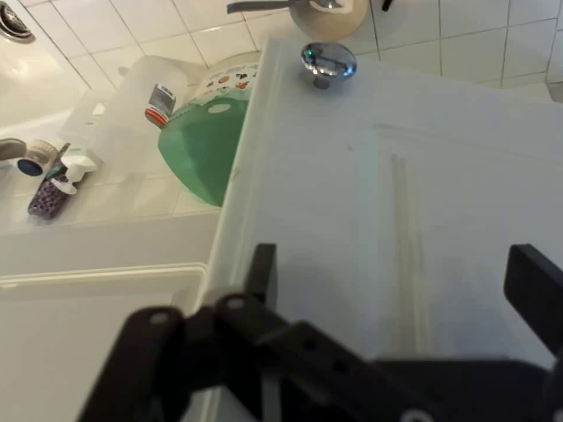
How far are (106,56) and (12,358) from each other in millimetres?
680

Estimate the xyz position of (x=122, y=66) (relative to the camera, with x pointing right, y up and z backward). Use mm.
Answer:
(-326, 298, -913)

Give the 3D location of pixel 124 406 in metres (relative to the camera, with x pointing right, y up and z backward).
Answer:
(-0.029, -0.037, -0.083)

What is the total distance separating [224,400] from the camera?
0.122m

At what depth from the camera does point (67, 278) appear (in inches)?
17.18

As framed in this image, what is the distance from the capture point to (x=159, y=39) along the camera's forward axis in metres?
0.850

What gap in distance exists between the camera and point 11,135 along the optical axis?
114.8cm

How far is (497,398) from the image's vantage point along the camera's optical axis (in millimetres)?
81

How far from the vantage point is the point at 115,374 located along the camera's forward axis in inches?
3.58

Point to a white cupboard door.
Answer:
(465, 175)

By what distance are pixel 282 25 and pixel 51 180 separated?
0.607 m

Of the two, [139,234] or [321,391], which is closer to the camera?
[321,391]

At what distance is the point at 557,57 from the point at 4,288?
0.921 metres

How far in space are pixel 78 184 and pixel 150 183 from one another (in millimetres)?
182

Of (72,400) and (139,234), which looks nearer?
(72,400)

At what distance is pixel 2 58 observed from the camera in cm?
123.1

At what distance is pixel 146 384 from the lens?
88 millimetres

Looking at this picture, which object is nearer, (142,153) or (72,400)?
(72,400)
